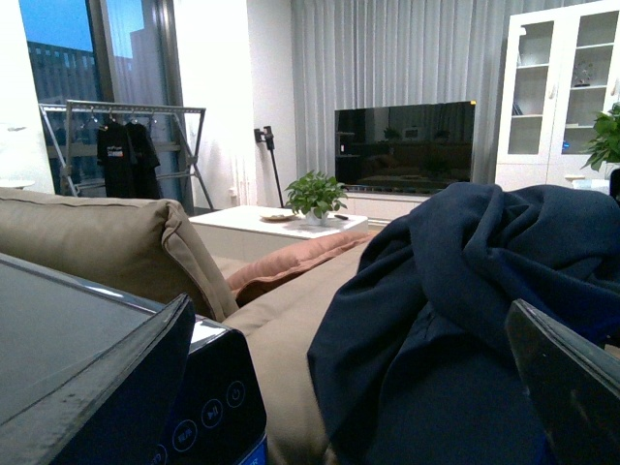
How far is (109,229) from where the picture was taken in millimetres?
670

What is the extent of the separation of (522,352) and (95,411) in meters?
0.09

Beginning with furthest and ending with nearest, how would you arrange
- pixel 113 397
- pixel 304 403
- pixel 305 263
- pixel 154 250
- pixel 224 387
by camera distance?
pixel 305 263 → pixel 154 250 → pixel 304 403 → pixel 224 387 → pixel 113 397

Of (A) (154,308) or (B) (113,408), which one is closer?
(B) (113,408)

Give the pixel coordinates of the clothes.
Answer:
(465,291)

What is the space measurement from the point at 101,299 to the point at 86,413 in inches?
12.37

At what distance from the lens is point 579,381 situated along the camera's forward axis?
0.07 m

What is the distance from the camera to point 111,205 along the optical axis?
703 mm

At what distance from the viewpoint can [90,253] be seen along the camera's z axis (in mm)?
682

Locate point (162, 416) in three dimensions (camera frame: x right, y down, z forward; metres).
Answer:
(-0.033, 0.039, 0.085)

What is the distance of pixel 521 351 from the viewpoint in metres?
0.09

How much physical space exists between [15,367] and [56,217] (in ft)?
1.93

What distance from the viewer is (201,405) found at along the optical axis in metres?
0.25

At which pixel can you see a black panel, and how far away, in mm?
(213, 407), 254 mm

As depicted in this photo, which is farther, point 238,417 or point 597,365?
point 238,417

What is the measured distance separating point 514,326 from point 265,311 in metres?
0.60

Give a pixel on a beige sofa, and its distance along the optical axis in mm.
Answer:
(116,243), 658 mm

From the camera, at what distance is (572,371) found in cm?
7.7

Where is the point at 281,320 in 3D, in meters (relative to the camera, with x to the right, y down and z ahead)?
(-0.042, 0.122, 0.578)

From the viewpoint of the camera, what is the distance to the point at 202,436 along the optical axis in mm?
247
